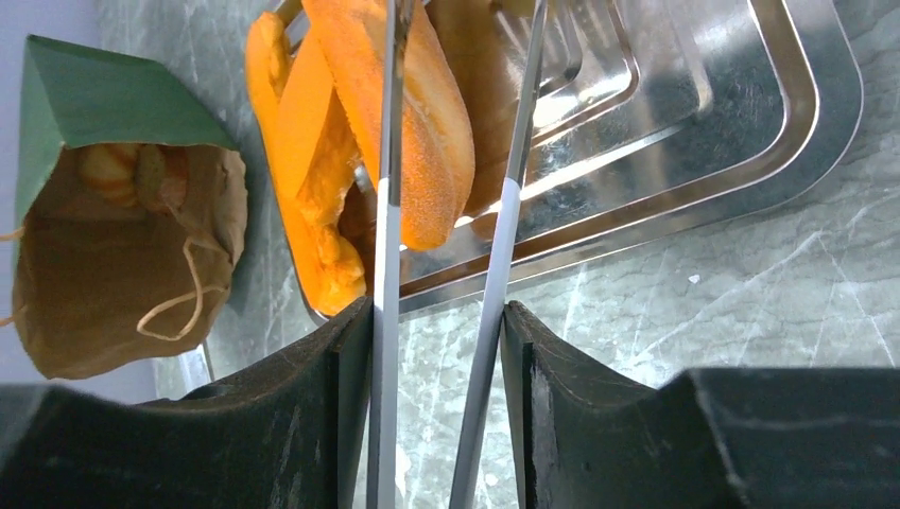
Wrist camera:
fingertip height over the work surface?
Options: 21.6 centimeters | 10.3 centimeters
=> 10.3 centimeters
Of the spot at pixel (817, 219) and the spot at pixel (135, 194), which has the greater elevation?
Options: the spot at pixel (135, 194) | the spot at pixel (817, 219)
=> the spot at pixel (135, 194)
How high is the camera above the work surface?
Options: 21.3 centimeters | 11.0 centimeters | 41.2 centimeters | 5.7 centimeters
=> 21.3 centimeters
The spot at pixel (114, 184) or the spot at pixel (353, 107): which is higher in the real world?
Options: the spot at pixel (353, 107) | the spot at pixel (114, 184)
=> the spot at pixel (353, 107)
